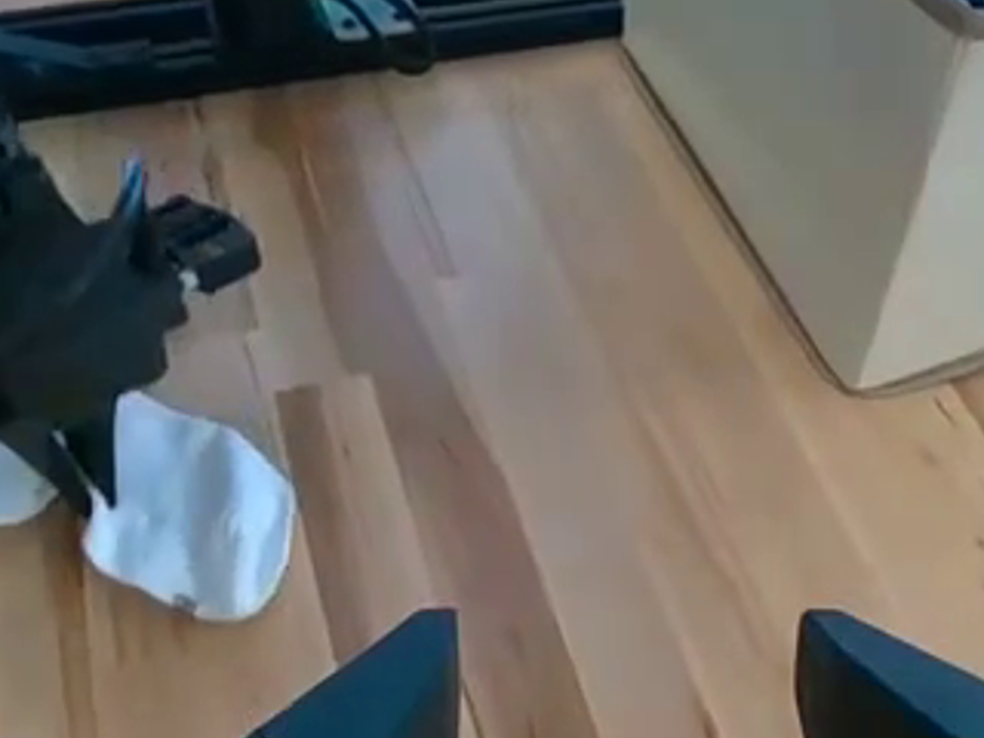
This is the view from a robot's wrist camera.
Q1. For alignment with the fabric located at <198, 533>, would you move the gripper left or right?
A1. left

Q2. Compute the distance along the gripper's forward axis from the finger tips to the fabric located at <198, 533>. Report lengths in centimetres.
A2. 27.0

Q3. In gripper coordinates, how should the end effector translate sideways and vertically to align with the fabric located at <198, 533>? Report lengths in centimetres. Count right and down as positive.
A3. -15.5, 10.4

